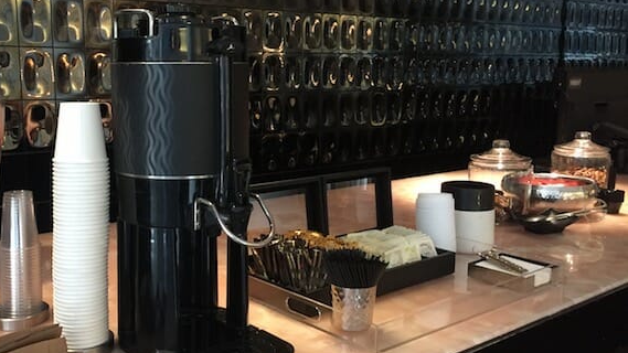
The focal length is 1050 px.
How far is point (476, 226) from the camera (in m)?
2.265
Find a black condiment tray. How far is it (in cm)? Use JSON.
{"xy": [321, 296], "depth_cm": 185.0}
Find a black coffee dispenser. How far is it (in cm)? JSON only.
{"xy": [184, 194], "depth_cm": 163.3}
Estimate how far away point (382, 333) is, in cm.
174.5
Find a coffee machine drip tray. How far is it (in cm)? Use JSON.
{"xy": [224, 349], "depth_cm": 166.4}
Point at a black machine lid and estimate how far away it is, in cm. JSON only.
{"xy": [174, 35], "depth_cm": 160.2}
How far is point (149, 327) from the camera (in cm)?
167.0
